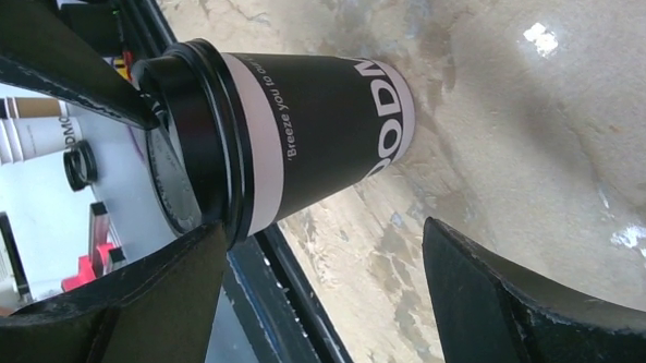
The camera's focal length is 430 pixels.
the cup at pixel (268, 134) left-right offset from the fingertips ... 20 mm to the left
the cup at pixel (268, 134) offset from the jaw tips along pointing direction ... 29 mm
